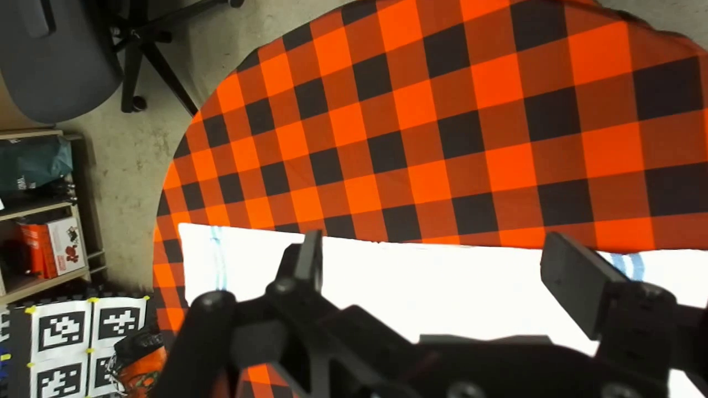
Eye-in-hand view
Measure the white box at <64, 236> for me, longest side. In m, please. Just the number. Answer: 0.25
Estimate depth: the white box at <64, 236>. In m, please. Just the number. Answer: 1.87
